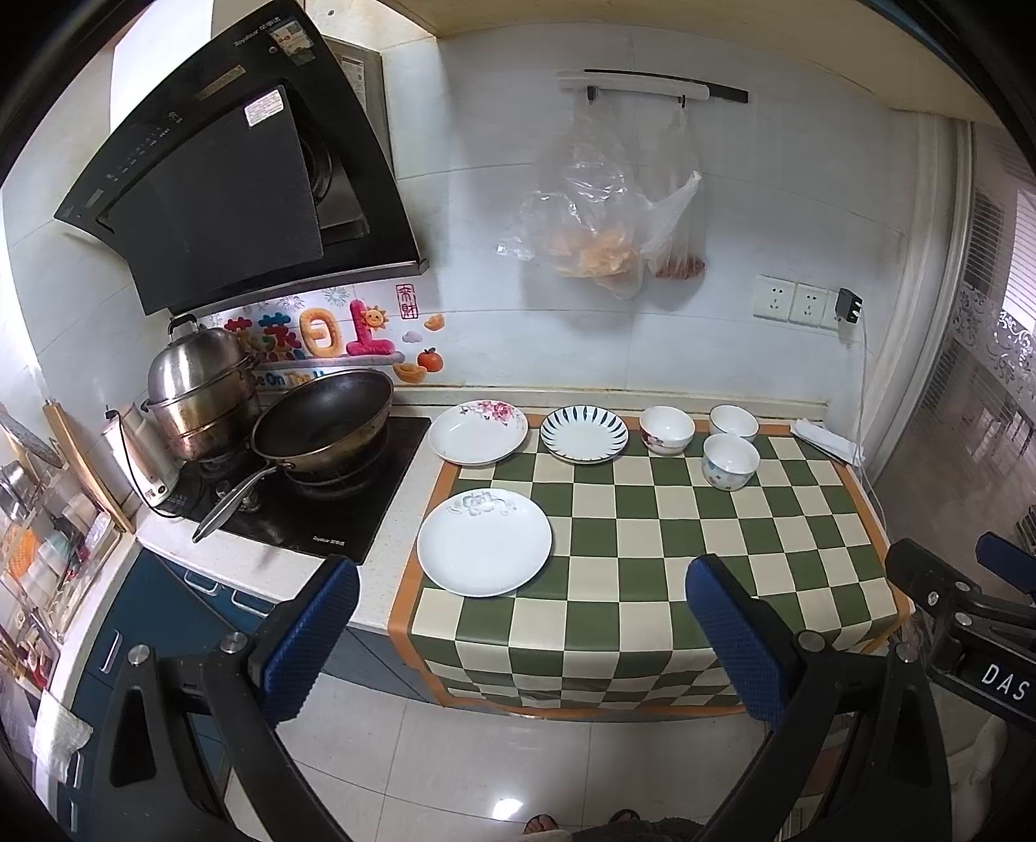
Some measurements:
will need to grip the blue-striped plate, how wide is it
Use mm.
181
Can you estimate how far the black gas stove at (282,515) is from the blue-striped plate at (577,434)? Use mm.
627
